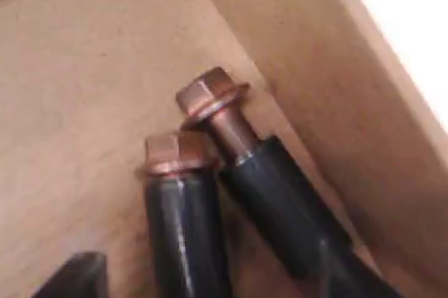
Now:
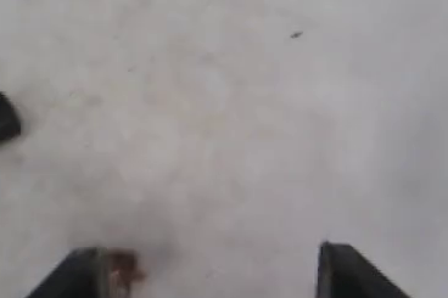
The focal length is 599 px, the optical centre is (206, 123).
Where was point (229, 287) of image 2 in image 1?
out of view
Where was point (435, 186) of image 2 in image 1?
out of view
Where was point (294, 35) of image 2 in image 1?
out of view
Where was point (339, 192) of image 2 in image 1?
out of view
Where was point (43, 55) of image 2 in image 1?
out of view
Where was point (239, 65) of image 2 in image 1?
out of view
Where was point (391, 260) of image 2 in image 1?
out of view
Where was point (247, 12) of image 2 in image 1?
out of view
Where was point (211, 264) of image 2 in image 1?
out of view
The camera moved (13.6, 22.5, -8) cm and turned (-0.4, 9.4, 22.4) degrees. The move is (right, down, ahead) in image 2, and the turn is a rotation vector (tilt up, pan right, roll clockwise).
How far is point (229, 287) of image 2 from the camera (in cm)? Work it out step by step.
Same point in image 1: out of view, so can't triangulate
Depth ≈ 20.1 cm
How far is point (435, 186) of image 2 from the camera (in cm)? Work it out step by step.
Same point in image 1: out of view, so can't triangulate
Depth ≈ 23.6 cm
